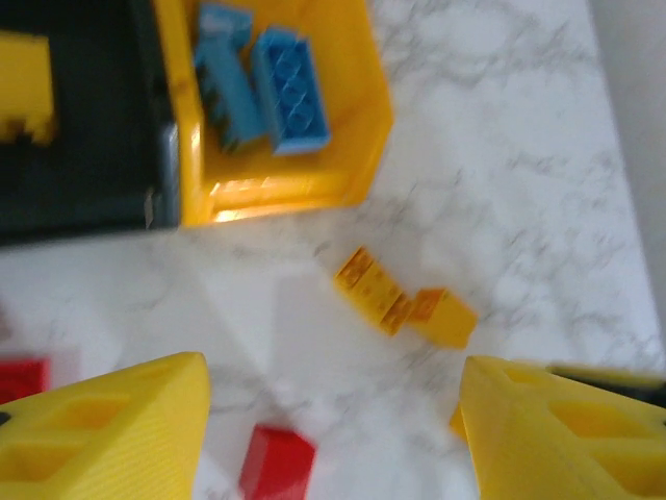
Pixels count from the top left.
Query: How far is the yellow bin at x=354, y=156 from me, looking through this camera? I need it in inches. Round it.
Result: That's 10 inches.
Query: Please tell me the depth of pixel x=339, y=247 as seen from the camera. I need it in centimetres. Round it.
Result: Close to 30 centimetres.
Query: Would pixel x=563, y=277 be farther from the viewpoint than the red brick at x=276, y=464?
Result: yep
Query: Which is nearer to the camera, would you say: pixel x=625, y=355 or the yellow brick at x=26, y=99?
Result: The yellow brick at x=26, y=99, it seems.
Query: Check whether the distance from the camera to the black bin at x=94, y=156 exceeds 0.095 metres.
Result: yep
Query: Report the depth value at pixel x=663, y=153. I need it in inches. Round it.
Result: Looks like 19 inches.
